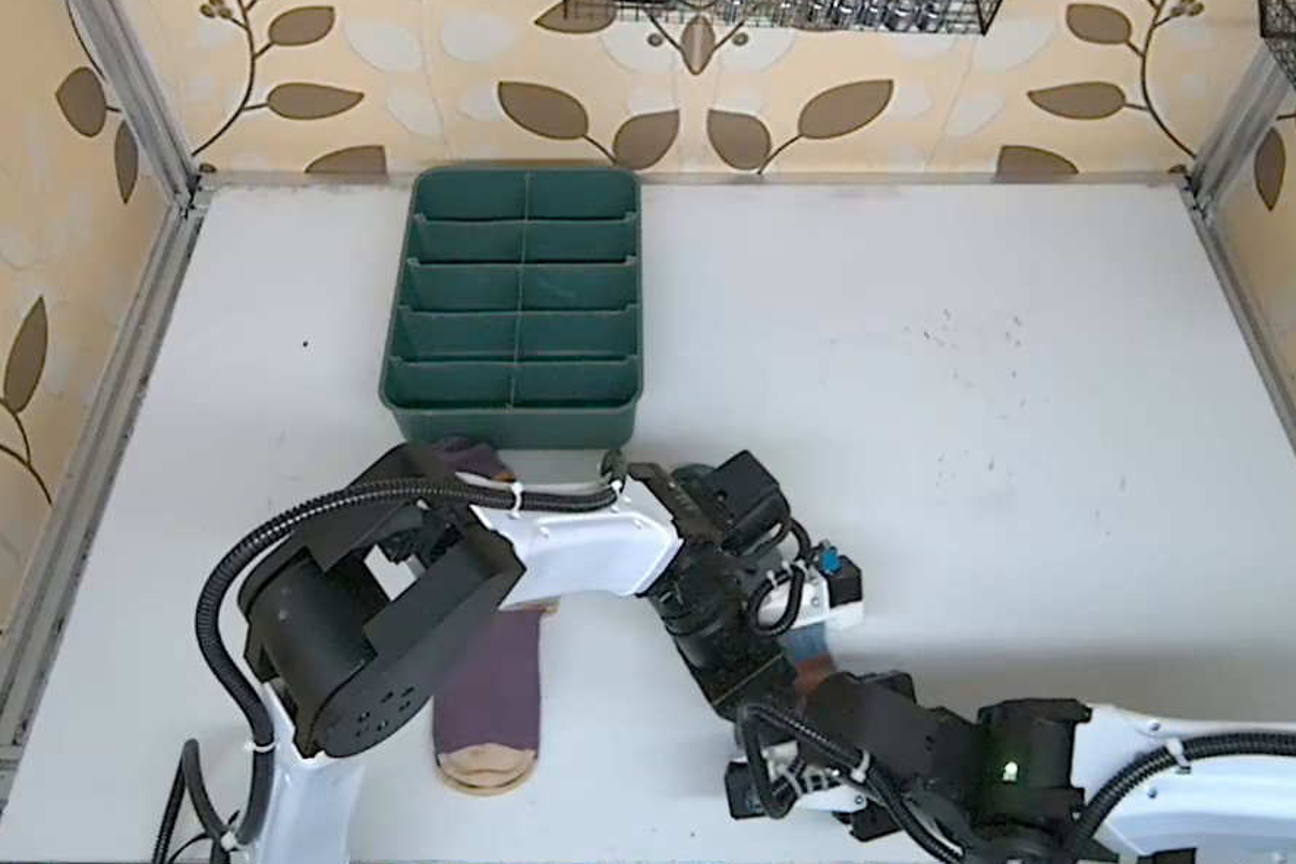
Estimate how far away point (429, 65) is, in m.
1.14
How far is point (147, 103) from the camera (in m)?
1.16
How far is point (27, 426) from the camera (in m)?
0.97
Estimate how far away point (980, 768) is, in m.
0.62
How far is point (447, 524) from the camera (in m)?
0.55
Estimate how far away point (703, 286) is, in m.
1.15
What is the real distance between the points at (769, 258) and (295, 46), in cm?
55.5
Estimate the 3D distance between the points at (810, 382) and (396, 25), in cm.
55.4
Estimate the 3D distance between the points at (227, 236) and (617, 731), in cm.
69.4
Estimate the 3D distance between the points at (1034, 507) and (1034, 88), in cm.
46.2
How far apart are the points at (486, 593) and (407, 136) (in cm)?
80.5
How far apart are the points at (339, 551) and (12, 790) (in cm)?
51.8
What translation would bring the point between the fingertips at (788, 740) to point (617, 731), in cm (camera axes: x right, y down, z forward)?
-13.2, -0.4, 0.7
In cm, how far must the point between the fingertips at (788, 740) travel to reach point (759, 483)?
22.2
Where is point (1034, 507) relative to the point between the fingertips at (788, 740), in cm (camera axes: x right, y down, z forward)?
24.3, -15.1, 14.1
